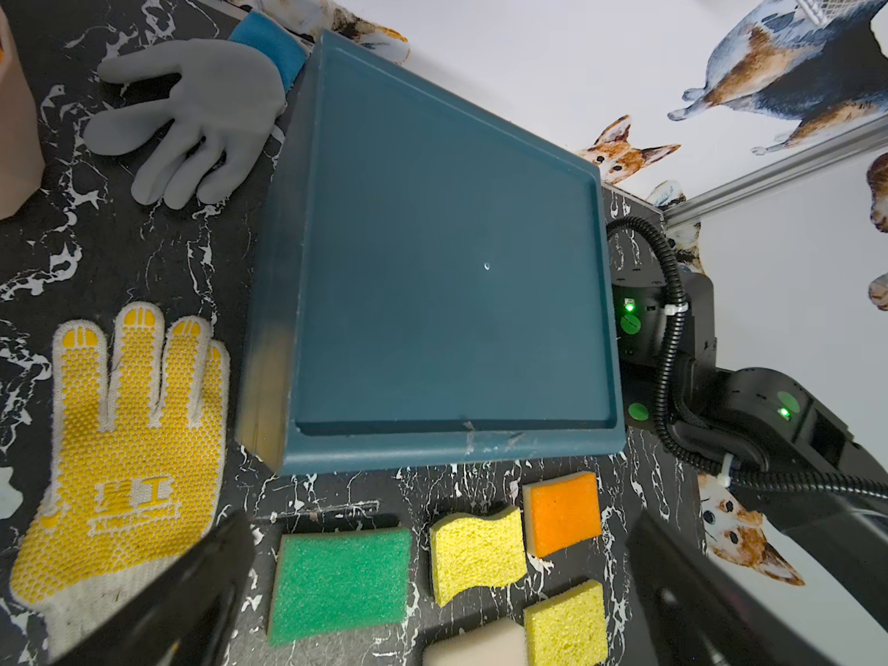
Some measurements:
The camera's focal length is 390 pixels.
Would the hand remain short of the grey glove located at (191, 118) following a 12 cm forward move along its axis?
yes
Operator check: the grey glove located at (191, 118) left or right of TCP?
That's left.
